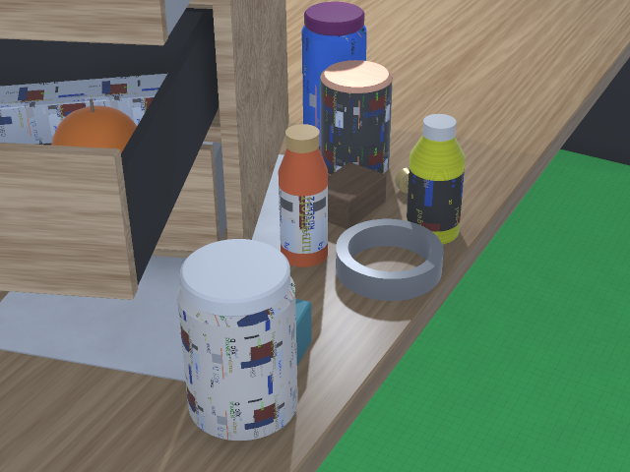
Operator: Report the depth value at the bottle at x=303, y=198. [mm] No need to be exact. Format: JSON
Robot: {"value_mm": 905}
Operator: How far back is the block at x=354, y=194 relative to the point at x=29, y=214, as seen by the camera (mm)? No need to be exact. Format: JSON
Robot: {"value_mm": 351}
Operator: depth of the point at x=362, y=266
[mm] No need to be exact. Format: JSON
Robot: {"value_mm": 906}
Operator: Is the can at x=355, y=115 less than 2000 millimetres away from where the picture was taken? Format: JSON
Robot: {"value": true}
